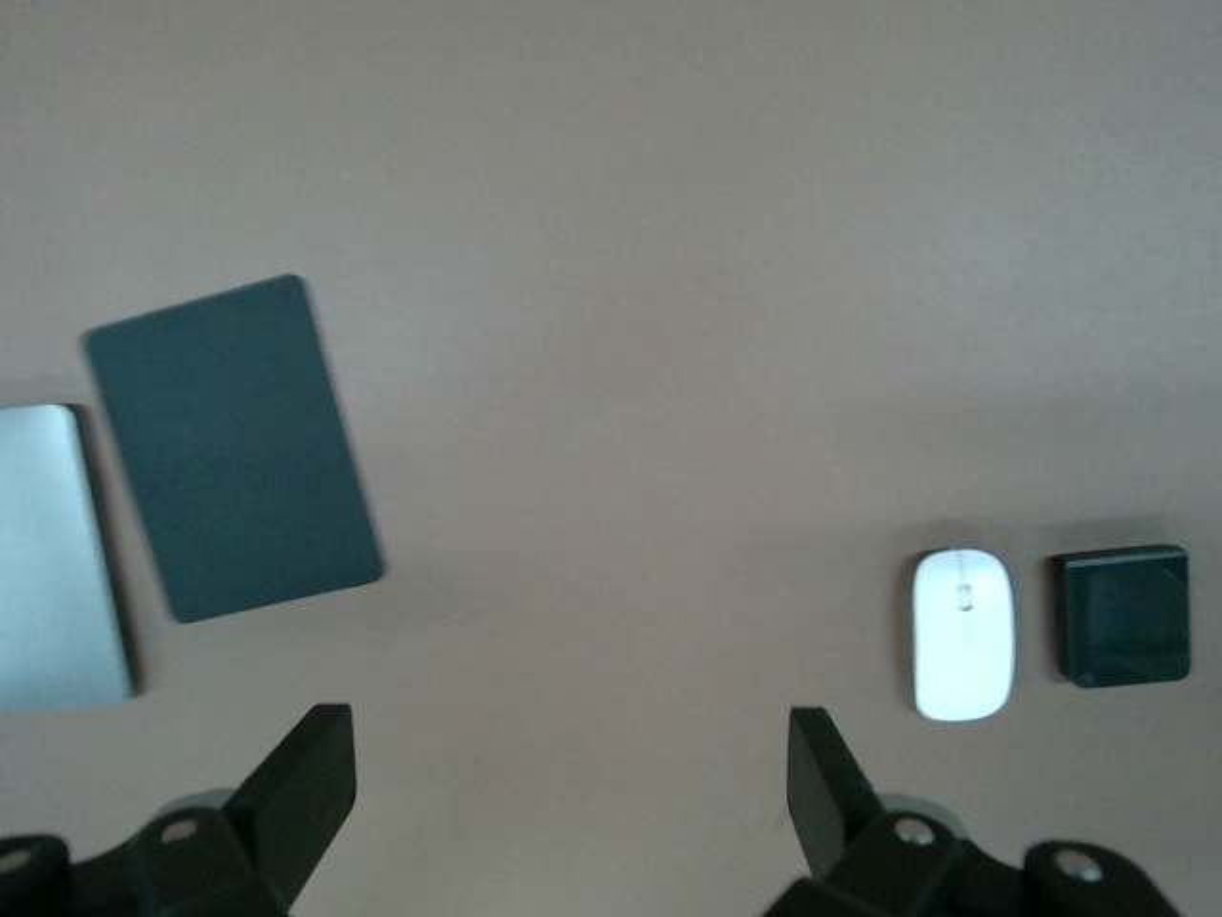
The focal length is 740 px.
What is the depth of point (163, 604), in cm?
51.1
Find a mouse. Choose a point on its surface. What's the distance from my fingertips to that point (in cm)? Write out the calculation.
Where the fingertips would meet: at (570, 746), depth ≈ 16.4 cm
Mouse: at (961, 583), depth ≈ 44.5 cm
Ahead = object depth - fingertip depth = 44.5 - 16.4 = 28.1 cm
Right of the fingertips ≈ 21.8 cm
Down from the fingertips ≈ 0.8 cm
Total distance = √(ahead² + right² + down²) = √(28.1² + 21.8² + 0.8²) = 35.6 cm
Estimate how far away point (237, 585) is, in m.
0.505
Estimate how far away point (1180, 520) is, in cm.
45.3
